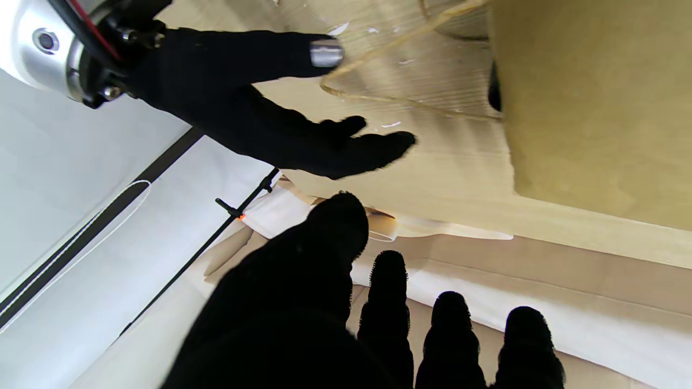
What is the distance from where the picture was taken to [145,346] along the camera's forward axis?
2.509 feet

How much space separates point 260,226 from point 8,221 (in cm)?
58.3

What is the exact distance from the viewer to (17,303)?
0.723 m

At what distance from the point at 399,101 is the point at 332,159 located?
0.181 m

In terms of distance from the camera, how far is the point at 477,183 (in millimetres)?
387

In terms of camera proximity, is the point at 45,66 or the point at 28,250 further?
the point at 28,250

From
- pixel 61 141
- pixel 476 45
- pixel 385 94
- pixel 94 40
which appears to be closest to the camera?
pixel 94 40

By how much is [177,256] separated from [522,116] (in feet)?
3.420

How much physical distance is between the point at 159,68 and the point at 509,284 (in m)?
0.529

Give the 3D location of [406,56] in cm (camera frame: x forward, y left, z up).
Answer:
(28.9, -5.5, 13.9)

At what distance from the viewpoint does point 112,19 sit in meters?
0.161

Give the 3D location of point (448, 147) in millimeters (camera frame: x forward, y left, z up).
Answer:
(358, -119, 62)

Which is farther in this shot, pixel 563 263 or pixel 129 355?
pixel 129 355

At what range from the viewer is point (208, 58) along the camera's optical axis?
15.5cm

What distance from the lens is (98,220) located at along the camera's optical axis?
0.815m

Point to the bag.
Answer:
[595,108]

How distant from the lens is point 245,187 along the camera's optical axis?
107.6 centimetres

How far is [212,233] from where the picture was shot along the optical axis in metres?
1.013
